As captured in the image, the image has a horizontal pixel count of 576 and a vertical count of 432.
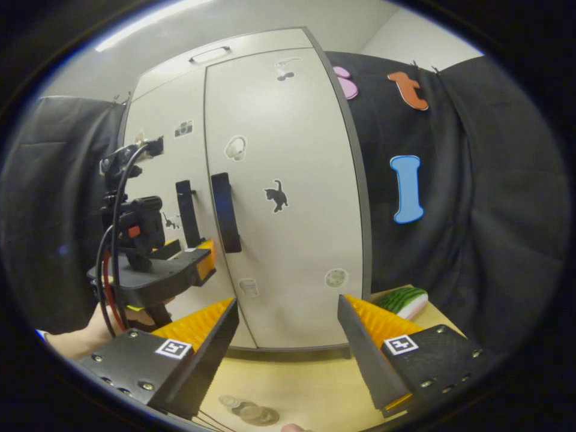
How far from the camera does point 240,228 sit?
12.86 inches

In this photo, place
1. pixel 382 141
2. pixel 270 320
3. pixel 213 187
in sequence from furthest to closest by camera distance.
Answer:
pixel 382 141 > pixel 270 320 > pixel 213 187

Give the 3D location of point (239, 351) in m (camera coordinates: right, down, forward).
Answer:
(-0.165, 0.523, 0.481)

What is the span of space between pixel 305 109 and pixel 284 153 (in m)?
0.102

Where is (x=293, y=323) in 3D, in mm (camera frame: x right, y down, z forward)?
(12, 262, 353)

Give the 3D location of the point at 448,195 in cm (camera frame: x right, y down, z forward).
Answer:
(70.2, -10.6, 61.7)

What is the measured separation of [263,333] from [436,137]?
102.3 centimetres

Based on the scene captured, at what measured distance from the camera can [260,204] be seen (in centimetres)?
31.7

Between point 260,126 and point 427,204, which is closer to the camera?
point 260,126

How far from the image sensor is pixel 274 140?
30.0cm

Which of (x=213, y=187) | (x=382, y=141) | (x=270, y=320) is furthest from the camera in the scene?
(x=382, y=141)

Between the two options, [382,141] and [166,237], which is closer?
[166,237]

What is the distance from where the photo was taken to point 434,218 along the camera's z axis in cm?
64.4

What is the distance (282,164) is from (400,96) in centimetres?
74.9

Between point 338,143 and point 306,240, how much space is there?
7.58 inches

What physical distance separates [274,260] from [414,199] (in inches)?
25.20

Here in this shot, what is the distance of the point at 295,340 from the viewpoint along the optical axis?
368mm

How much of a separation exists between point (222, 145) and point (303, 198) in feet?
0.590

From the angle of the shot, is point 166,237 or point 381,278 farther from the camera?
point 381,278

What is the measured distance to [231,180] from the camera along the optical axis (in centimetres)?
31.6

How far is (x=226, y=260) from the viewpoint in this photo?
13.33 inches

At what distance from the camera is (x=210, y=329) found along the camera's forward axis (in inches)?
3.49

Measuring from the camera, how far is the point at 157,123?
0.992ft
